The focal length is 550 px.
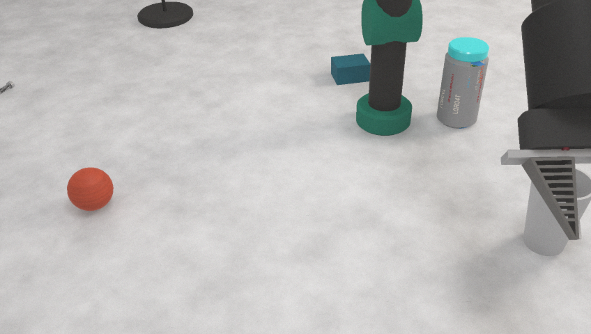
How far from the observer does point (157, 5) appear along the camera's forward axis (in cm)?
127.3

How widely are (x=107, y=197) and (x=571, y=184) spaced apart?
0.549 m

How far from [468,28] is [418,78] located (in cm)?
25.8

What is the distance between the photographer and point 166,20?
120.3 centimetres

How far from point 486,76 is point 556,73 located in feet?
2.186

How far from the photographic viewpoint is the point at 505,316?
577mm

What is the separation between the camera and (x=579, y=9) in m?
0.358

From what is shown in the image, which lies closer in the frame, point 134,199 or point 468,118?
point 134,199

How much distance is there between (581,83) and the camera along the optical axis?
34.8 centimetres

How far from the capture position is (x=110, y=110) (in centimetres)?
93.7

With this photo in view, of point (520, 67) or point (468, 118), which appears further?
point (520, 67)

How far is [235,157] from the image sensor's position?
0.817 metres

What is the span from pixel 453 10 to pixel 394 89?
0.528 m

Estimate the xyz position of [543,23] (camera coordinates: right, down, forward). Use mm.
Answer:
(166, -96, 371)

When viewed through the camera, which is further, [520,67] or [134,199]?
[520,67]

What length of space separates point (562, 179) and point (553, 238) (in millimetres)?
281

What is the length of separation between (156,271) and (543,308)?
42.6 centimetres

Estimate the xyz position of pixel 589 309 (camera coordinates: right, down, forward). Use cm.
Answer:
(30.8, 15.0, 58.0)

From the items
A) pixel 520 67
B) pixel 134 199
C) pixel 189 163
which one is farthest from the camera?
pixel 520 67

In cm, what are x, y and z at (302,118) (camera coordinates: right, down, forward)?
(1.2, -7.8, 89.8)

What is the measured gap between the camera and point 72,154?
83.6 centimetres

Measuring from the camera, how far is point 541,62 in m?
0.369

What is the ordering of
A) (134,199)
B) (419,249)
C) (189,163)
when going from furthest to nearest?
(189,163), (134,199), (419,249)
